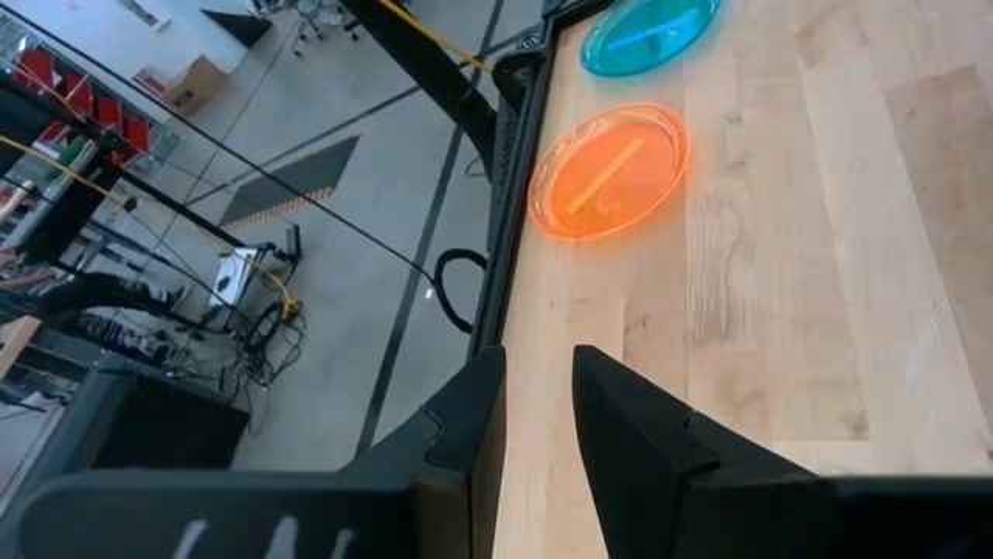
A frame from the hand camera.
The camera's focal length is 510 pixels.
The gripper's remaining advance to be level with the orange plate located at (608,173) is 0.39 m.
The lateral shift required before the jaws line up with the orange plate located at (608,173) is 0.09 m right.
